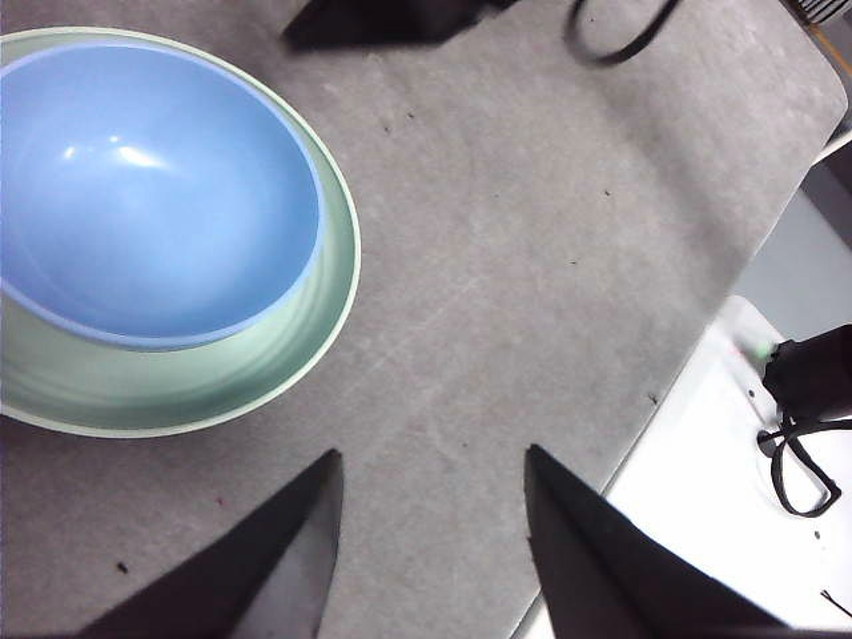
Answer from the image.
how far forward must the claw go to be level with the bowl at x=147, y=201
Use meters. It's 0.186 meters.
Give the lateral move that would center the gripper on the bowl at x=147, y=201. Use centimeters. For the bowl at x=147, y=201: 13.9 centimeters left.
